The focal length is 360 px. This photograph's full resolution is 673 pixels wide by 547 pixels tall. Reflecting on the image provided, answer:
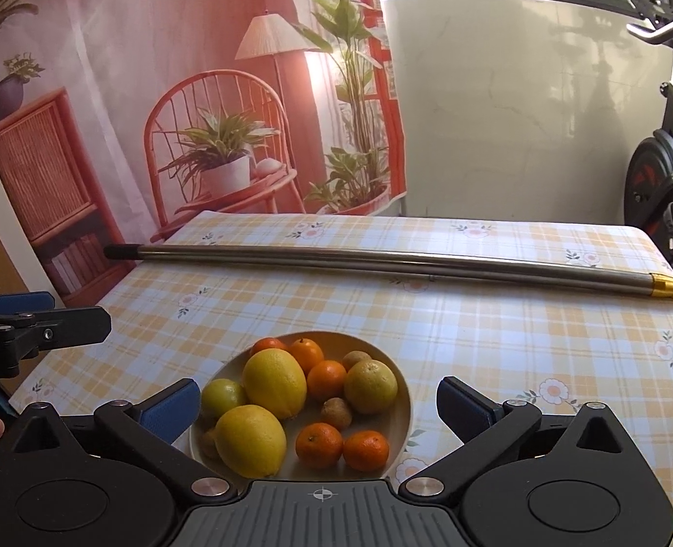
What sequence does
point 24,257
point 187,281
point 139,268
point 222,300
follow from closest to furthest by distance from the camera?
point 222,300
point 187,281
point 139,268
point 24,257

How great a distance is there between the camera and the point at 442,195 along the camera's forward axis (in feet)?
4.950

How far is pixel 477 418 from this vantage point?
3.77 inches

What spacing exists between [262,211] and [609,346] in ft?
2.965

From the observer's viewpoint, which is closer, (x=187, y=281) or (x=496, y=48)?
(x=187, y=281)

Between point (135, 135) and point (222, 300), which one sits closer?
point (222, 300)

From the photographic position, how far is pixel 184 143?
0.803m

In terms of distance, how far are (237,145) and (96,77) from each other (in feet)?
1.366

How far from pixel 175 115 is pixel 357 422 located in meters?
0.797

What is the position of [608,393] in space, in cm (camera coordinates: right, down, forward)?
(26.6, 11.0, 26.6)

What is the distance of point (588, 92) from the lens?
106.4cm

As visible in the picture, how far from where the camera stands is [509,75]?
115.4 cm

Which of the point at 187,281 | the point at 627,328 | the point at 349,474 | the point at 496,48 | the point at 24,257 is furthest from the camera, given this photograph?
the point at 496,48

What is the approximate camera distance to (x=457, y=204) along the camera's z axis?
1514mm

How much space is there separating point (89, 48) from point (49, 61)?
0.319 feet

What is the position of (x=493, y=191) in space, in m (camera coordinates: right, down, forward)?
(0.670, -0.357, 1.435)

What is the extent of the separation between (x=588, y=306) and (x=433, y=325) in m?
0.201

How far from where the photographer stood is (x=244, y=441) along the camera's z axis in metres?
0.245

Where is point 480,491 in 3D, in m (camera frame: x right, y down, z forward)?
(0.026, 0.038, 0.052)

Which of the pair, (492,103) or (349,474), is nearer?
(349,474)

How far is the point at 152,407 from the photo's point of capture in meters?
0.091

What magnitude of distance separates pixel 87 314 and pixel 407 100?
143.9 cm

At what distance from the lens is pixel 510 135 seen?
128.3cm
